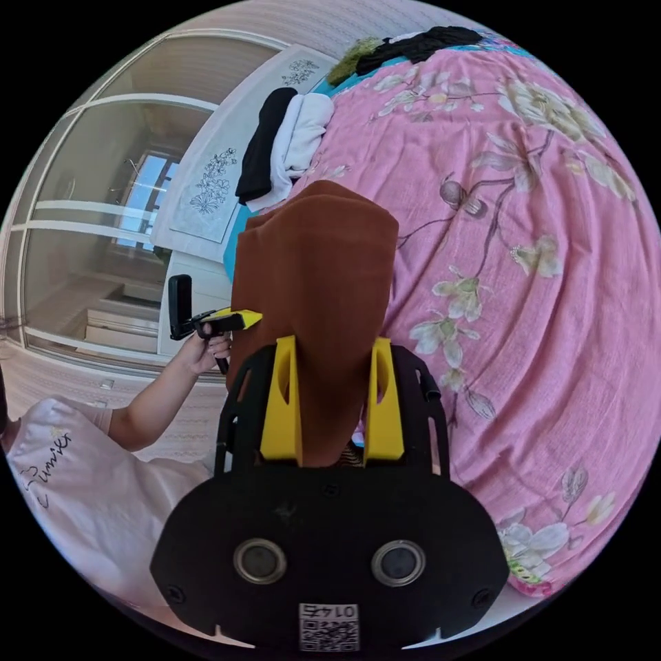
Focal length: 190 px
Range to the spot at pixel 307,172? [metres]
about 0.294 m
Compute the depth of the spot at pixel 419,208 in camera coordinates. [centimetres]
about 12.8 cm
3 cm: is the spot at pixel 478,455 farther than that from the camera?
yes
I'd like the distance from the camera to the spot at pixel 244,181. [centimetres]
about 36.7 cm
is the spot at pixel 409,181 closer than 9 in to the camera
yes
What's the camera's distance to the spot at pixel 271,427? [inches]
about 2.6 in
